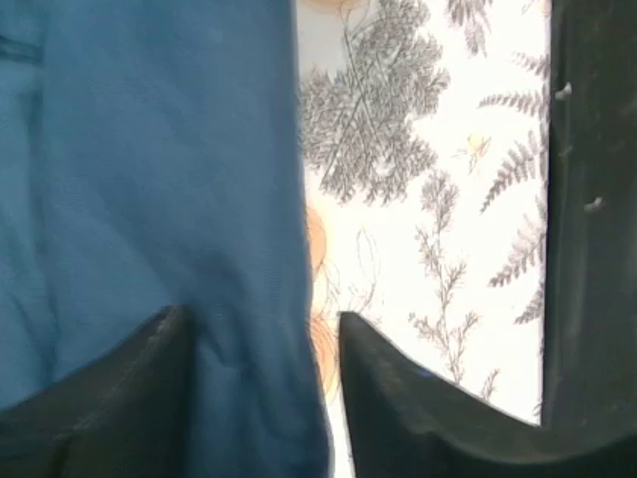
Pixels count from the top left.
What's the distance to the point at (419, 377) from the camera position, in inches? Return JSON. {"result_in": 4.0}
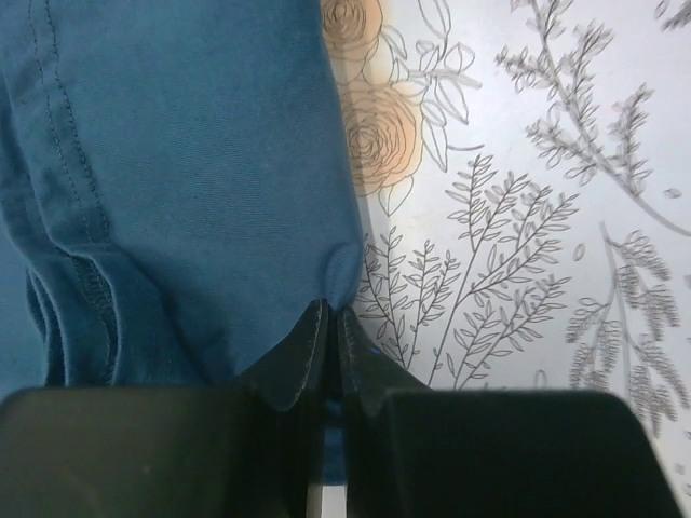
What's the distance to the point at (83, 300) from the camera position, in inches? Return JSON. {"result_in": 6.0}
